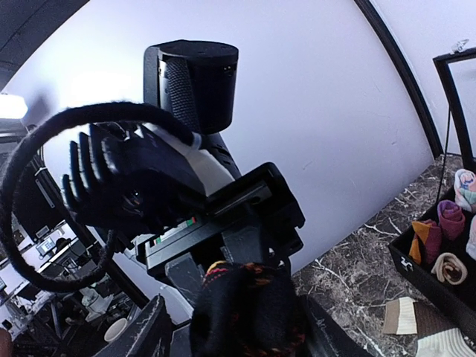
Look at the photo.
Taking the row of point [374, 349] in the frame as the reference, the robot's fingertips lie above it.
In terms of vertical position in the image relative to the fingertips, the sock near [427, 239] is further up.
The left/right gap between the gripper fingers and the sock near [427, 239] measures 34 cm to the right.
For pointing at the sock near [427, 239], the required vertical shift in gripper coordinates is down.
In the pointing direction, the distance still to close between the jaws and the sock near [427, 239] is 21 cm.
